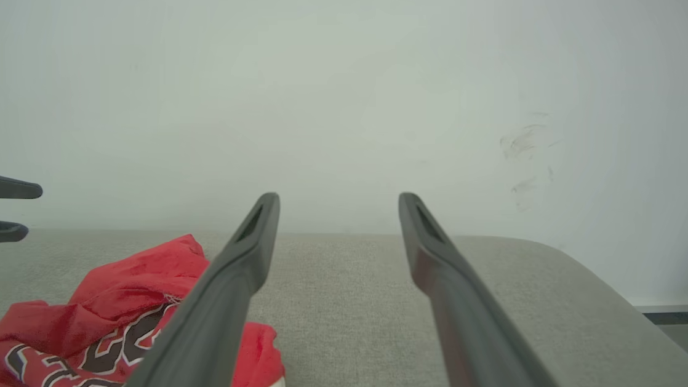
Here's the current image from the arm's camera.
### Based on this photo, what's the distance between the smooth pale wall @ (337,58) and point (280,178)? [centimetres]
Going straight from the smooth pale wall @ (337,58) to point (280,178) covers 25.8cm.

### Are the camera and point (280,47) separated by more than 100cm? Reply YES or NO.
NO

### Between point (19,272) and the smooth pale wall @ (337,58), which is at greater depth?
Between point (19,272) and the smooth pale wall @ (337,58), the object deeper in the scene is the smooth pale wall @ (337,58).

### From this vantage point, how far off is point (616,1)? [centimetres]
Relative to the camera, point (616,1) sits at a depth of 49.4cm.

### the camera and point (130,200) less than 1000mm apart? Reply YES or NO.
YES

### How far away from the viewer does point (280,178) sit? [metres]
In this image, the depth of point (280,178) is roughly 0.617m.

